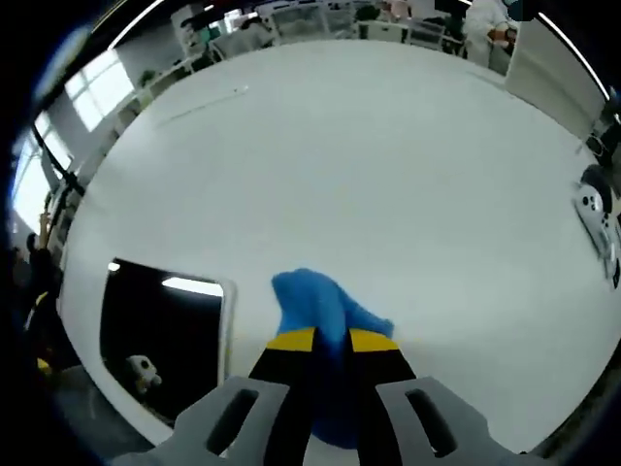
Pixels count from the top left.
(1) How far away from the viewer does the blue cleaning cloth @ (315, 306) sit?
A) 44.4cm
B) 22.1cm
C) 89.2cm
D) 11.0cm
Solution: D)
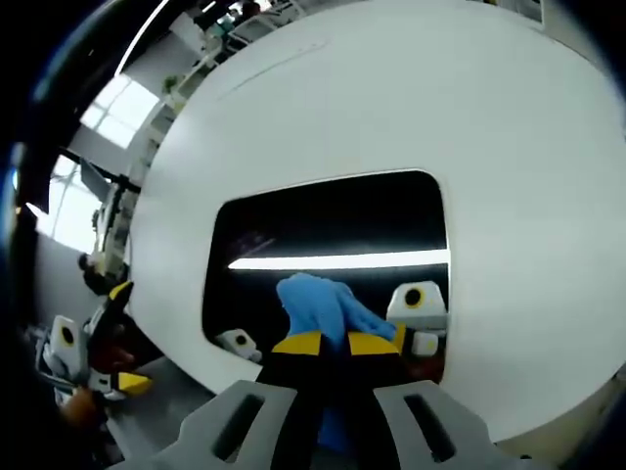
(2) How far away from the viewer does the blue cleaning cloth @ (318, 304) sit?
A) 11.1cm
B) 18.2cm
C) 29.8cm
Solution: A)
